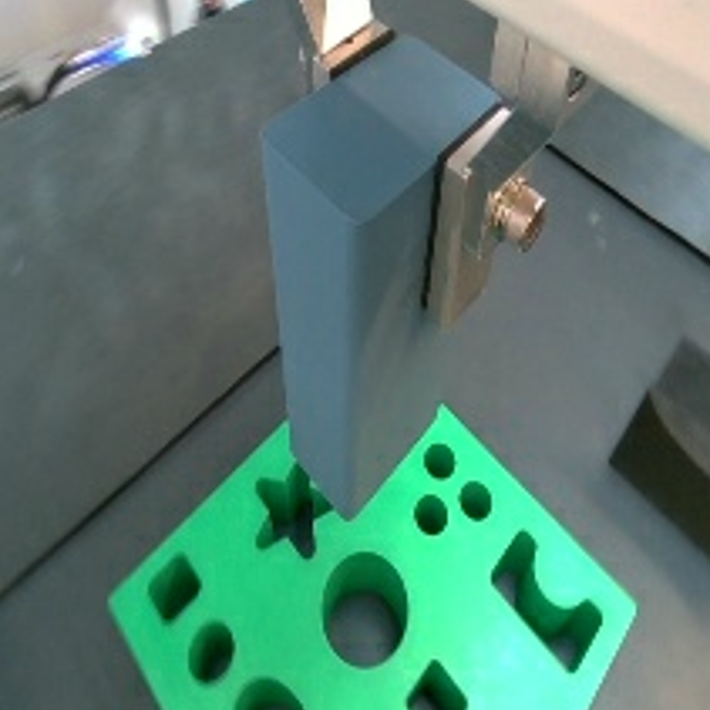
The green shape board at (378, 607) is at a depth of 14.4in.
Of the two, pixel (657, 206) and the star cutout at (287, 516), the one nearest the camera is the star cutout at (287, 516).
Pixel (223, 223) appears at a camera distance of 18.9in.
Measured from the camera, pixel (324, 556) is 13.2in away.
The camera sees pixel (159, 304) at a depth of 17.4in.
The estimated depth of pixel (65, 553) from the camera is 15.3in.
The segment joining the green shape board at (378, 607) and the star cutout at (287, 516) has a length of 3.1in.
